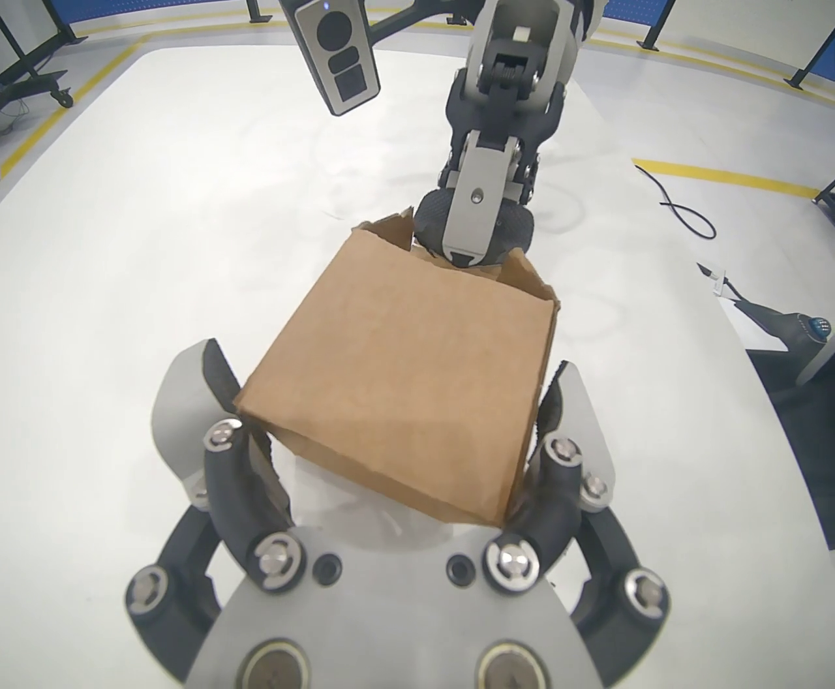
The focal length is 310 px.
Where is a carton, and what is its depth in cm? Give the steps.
Pixel: (404, 365)
Endpoints: (299, 306), (536, 410)
Apparent size = sqrt((536 - 299)^2 + (410 - 306)^2) = 259 px
Physical size: about 8.5 cm
Distance = focal length * physical size / apparent size = 310 * 8.5 / 259 = 10.2 cm
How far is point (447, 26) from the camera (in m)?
2.040
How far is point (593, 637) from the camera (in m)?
0.055
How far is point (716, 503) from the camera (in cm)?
15.5
